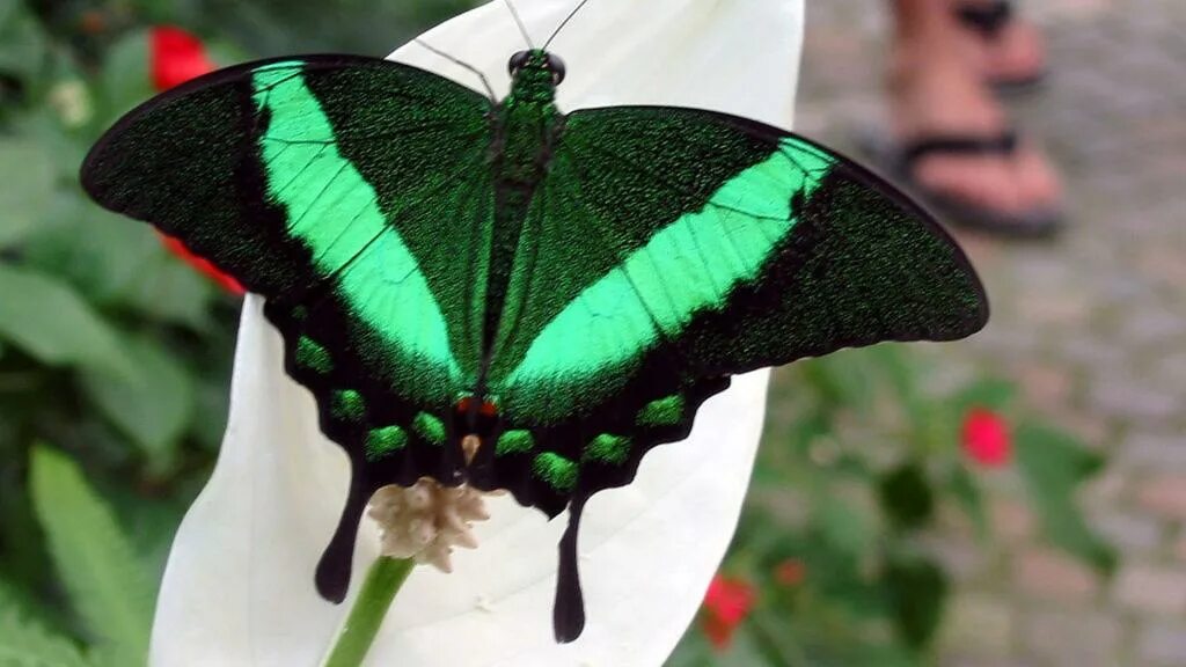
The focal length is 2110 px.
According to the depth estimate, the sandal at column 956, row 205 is 1.63 metres from the camera.
